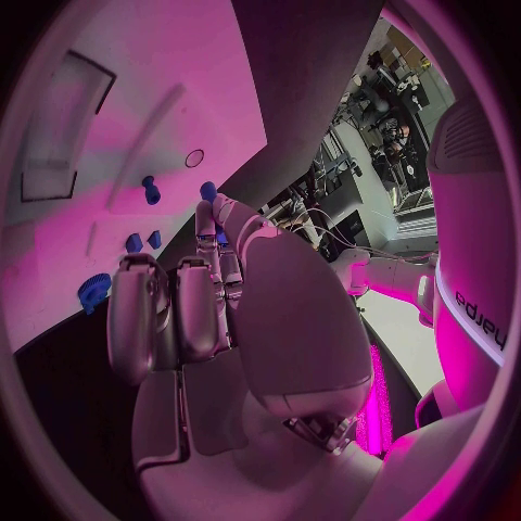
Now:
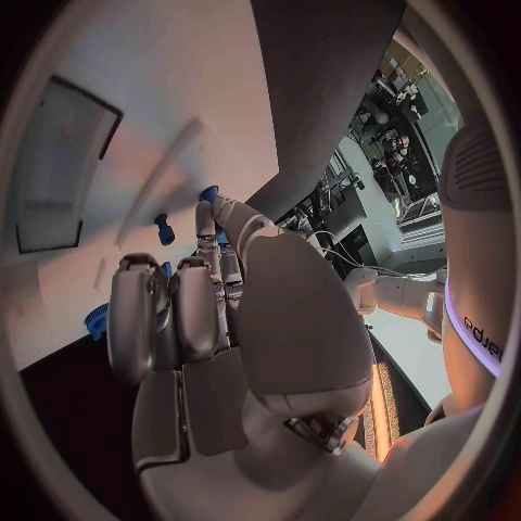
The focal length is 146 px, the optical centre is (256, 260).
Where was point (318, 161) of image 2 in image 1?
[310, 137]
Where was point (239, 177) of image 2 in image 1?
[225, 144]
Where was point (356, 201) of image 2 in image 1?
[353, 186]
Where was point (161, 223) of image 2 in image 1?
[148, 184]
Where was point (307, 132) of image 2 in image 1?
[295, 104]
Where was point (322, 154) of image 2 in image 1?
[314, 131]
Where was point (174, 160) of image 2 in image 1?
[160, 121]
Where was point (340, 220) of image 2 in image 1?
[336, 205]
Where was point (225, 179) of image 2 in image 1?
[211, 145]
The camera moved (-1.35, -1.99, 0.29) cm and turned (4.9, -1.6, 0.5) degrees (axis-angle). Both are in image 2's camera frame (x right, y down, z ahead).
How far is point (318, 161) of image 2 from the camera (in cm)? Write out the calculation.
In image 1: (310, 137)
Lens distortion: too large to triangulate
Estimated depth ≈ 30.5 cm
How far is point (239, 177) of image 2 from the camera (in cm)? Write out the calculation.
In image 1: (225, 144)
Lens distortion: too large to triangulate
Estimated depth ≈ 16.1 cm
